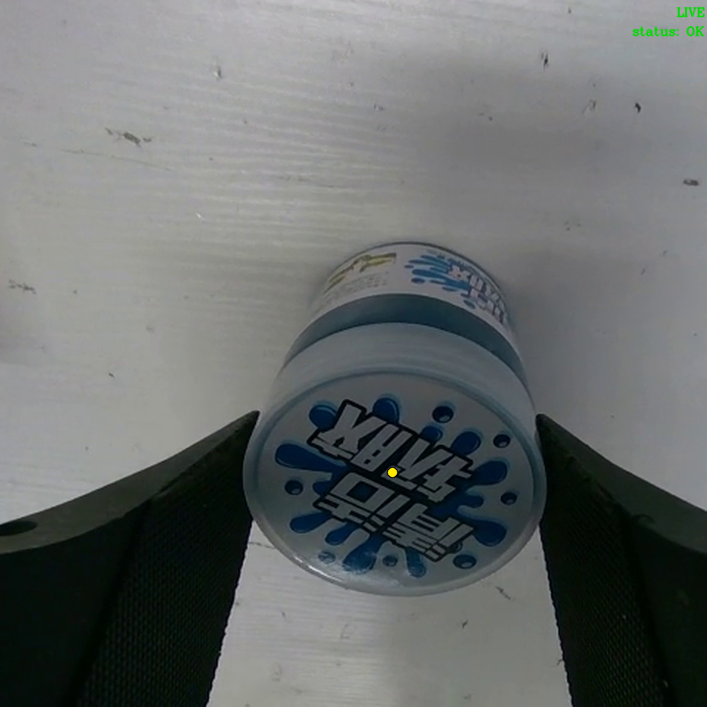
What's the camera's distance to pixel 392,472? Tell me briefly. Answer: The camera is 11.7 centimetres from pixel 392,472.
